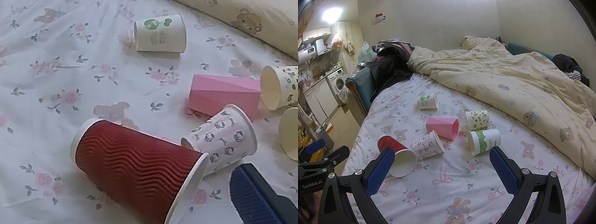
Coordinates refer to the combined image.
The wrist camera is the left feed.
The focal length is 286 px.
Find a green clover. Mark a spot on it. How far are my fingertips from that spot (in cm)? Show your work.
Where the fingertips would meet: at (107, 157), depth: about 13.1 cm
Green clover: at (160, 34), depth: about 44.8 cm
Ahead = object depth - fingertip depth = 44.8 - 13.1 = 31.7 cm
Right of the fingertips: about 8.4 cm
Down from the fingertips: about -11.2 cm
Straight-line distance = sqrt(ahead^2 + right^2 + down^2) = sqrt(31.7^2 + 8.4^2 + (-11.2)^2) = 34.7 cm
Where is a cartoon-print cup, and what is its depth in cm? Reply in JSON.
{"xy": [287, 87], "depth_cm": 34.6}
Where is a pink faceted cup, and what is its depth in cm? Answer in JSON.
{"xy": [222, 94], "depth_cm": 34.6}
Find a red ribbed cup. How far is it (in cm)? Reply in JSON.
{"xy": [137, 173], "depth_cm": 24.0}
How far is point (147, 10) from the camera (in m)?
0.59
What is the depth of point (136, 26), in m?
0.46
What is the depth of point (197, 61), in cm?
46.8
